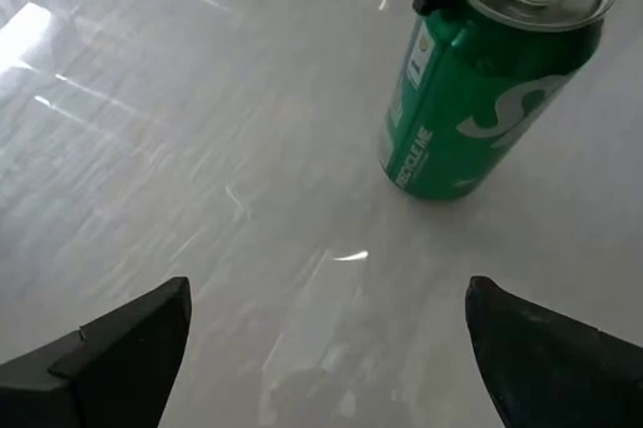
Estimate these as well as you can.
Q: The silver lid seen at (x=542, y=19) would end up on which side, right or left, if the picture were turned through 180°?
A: left
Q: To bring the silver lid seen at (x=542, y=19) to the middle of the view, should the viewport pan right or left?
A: right
